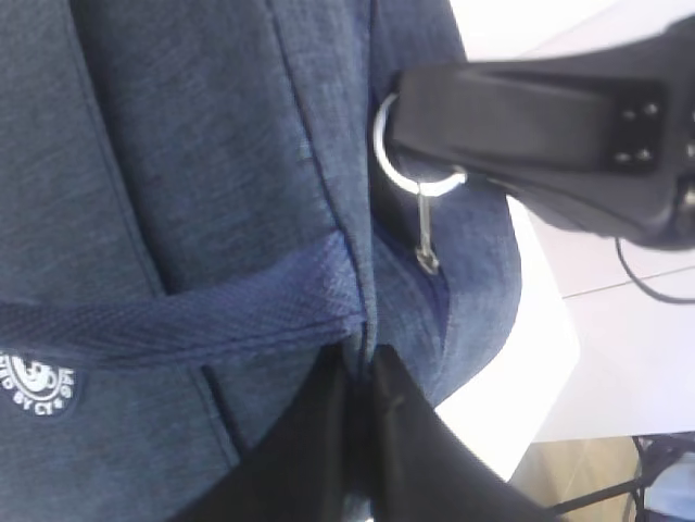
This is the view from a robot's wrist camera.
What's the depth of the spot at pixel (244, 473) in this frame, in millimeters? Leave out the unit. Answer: 71
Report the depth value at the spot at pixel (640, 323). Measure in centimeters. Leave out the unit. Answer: 117.5
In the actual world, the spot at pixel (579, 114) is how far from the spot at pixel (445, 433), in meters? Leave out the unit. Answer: 0.087
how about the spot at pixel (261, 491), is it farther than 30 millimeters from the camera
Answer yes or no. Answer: Yes.
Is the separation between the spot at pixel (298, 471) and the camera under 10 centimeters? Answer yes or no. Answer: Yes.
